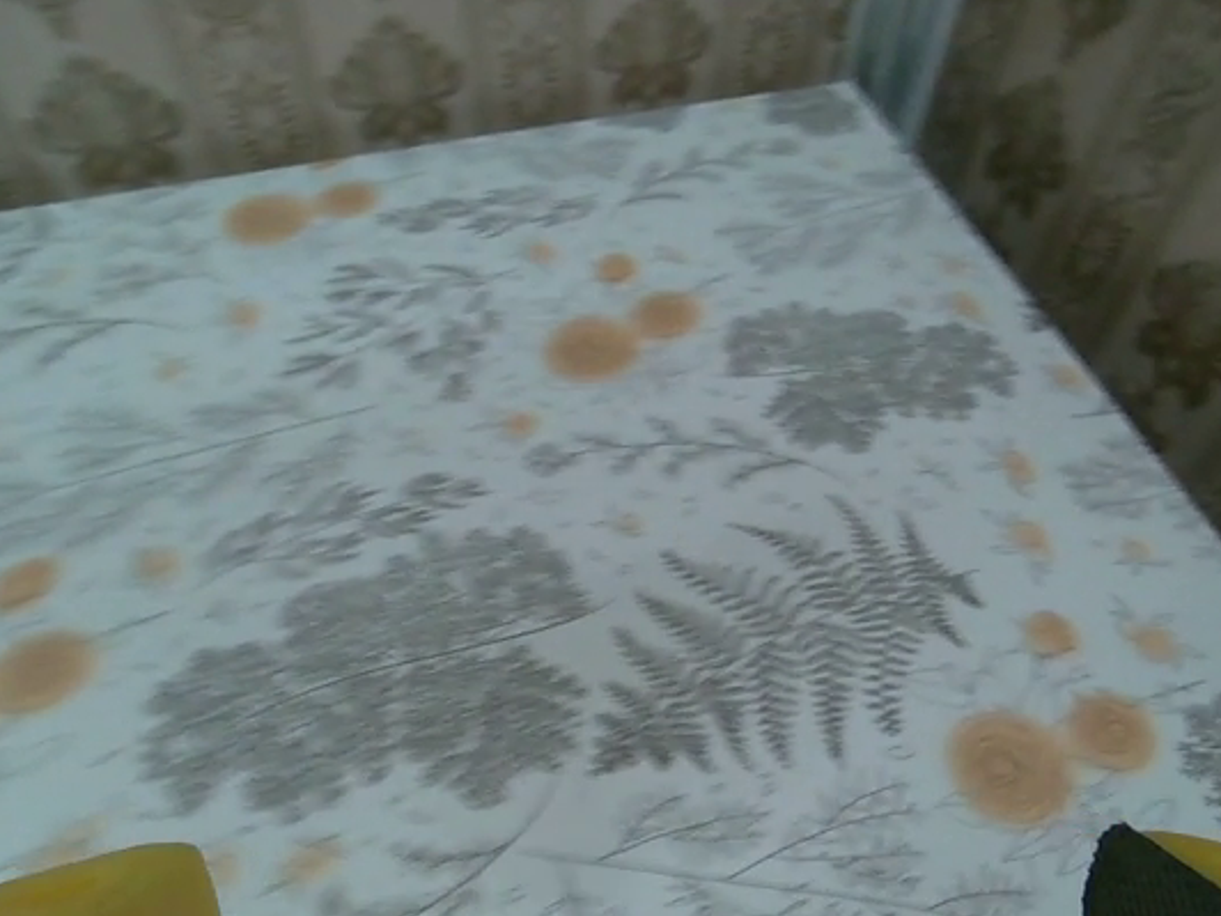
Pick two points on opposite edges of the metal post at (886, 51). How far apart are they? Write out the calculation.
Actual size ≈ 5.9 cm
Opposite edges: (848, 39), (940, 68)
Size in the image = √((940 - 848)² + (68 - 39)²) = 96 px
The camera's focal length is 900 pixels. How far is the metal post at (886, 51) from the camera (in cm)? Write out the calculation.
Depth = focal length × actual size / size in the image = 900 × 5.9 / 96 = 55.3 cm
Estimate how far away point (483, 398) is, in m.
0.38
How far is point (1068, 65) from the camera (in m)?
0.43
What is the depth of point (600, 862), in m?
0.28
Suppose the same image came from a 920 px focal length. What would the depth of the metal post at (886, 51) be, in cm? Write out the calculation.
Depth = focal length × actual size / size in the image = 920 × 5.9 / 96 = 56.5 cm
